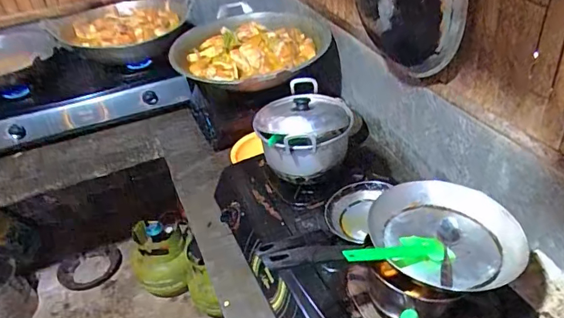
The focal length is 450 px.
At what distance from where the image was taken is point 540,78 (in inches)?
27.35

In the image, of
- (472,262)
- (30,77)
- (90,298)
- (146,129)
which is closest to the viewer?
(472,262)

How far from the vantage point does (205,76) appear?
3.715 ft

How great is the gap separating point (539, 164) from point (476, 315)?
28.0 centimetres

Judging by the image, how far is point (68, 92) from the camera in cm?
128.3

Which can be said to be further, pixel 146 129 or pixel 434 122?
pixel 146 129

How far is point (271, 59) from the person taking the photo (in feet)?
3.84

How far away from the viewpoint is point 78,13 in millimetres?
1234

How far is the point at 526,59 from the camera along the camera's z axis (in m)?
0.71

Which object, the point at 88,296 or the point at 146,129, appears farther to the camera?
the point at 88,296

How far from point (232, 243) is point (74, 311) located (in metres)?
0.93

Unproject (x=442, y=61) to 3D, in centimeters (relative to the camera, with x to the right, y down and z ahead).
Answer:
(30.7, -18.5, 85.6)

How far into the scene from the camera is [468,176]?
36.93 inches

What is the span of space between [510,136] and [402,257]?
314mm

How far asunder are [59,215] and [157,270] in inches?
21.01

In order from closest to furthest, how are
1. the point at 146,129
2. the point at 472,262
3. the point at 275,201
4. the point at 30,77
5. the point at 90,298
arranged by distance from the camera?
the point at 472,262 < the point at 275,201 < the point at 30,77 < the point at 146,129 < the point at 90,298

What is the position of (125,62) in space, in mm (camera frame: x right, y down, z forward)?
(-422, -261, 1291)

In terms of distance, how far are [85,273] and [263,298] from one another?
1116 millimetres

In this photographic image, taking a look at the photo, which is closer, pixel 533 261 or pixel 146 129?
pixel 533 261

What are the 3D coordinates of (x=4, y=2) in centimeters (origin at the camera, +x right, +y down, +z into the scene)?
(-70.4, -39.7, 124.2)

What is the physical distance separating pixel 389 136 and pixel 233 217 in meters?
0.47

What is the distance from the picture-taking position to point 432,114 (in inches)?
39.19

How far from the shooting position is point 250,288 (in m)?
0.94
